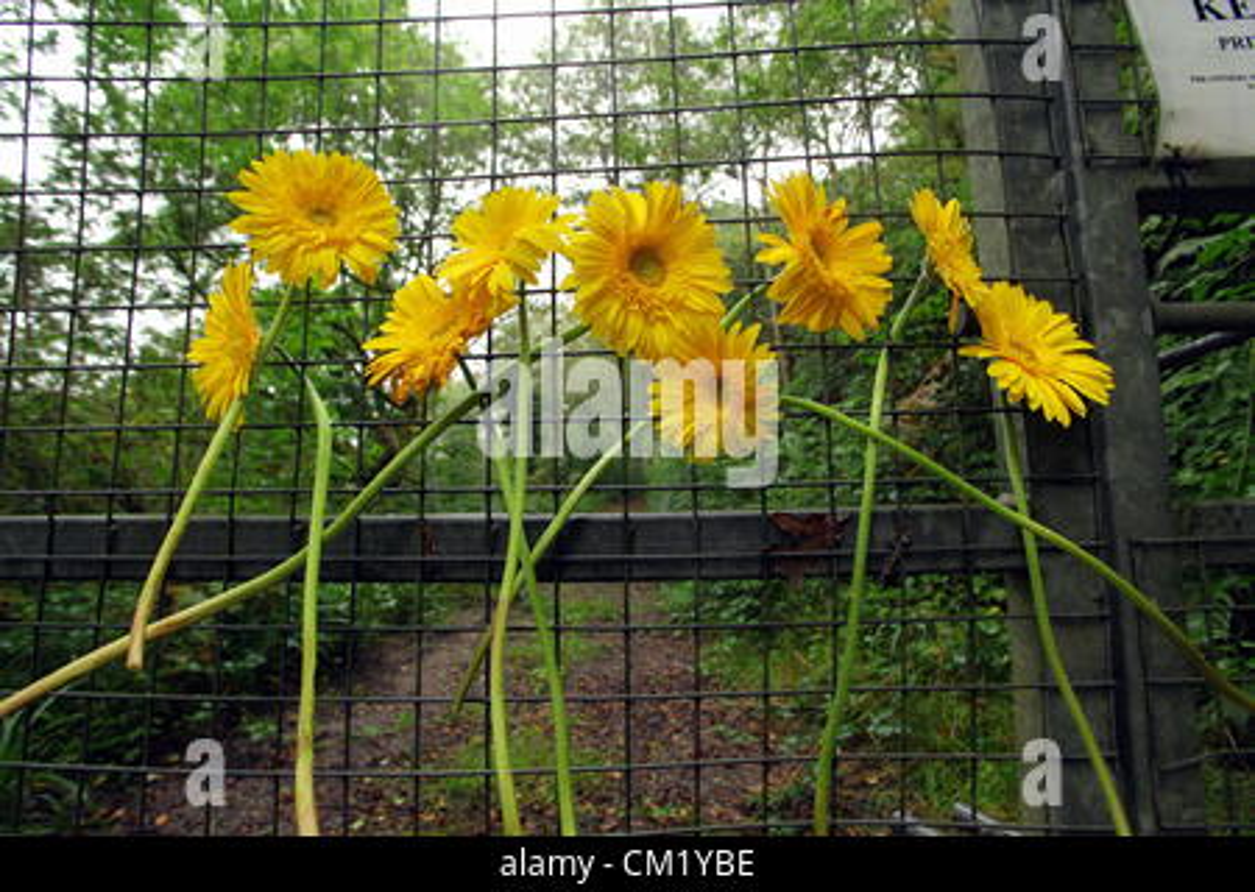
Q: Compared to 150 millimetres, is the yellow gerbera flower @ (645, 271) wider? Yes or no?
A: No
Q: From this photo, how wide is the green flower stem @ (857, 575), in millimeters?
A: 7 millimetres
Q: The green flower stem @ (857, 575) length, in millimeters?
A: 346 millimetres
